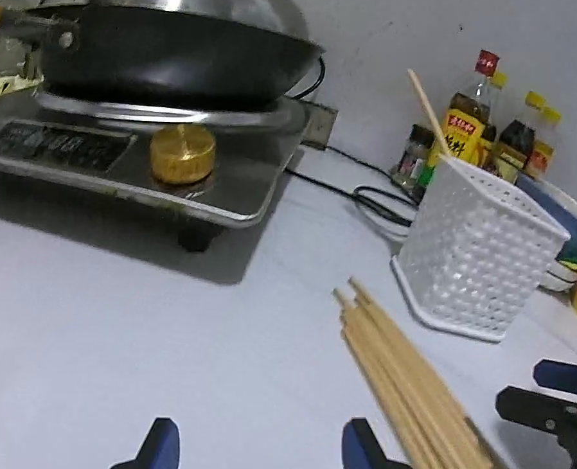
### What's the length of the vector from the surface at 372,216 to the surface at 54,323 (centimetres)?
They're about 36.3 centimetres apart.

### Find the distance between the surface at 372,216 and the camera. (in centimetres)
The depth is 46.3 centimetres.

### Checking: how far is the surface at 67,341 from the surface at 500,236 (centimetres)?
They're about 28.9 centimetres apart.

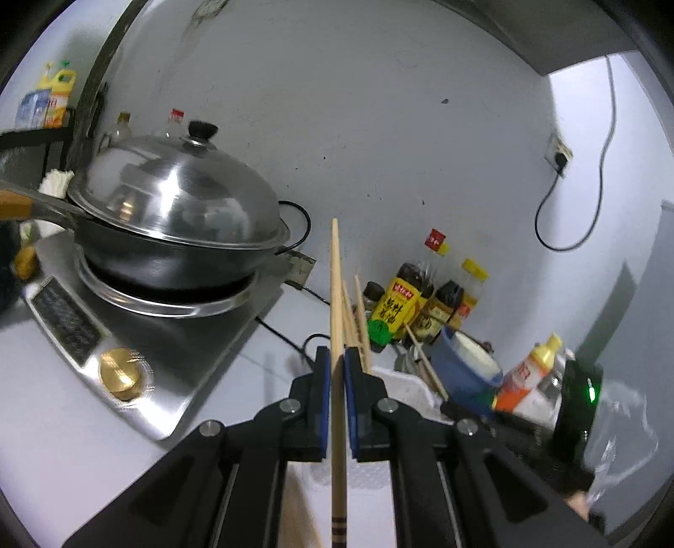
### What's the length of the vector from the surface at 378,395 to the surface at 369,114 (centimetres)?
They're about 53.9 centimetres apart.

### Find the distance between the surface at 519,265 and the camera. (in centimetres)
The depth is 53.5 centimetres.

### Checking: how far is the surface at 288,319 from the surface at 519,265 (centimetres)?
They're about 57.4 centimetres apart.

